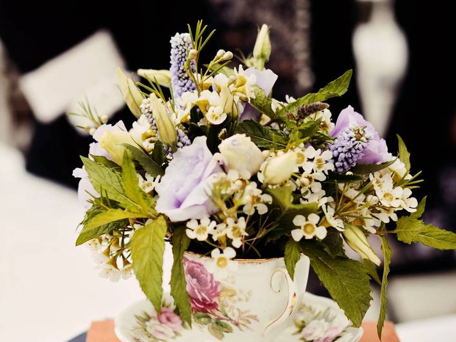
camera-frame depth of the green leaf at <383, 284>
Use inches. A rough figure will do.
~22 in.
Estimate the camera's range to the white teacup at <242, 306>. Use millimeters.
~585 mm.
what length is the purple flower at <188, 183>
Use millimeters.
~54 mm.
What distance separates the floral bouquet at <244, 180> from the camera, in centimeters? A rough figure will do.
~55 cm.
